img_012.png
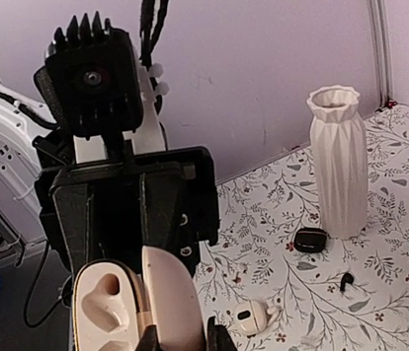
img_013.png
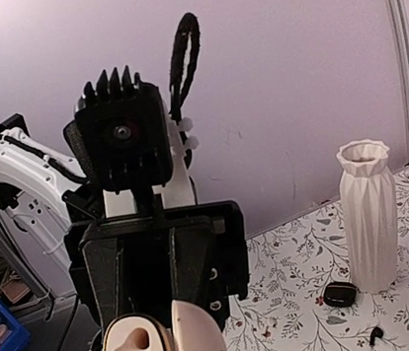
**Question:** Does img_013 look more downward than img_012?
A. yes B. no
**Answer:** B. no

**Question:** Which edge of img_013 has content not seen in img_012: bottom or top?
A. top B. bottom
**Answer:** A. top

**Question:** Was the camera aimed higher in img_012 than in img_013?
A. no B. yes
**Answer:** A. no

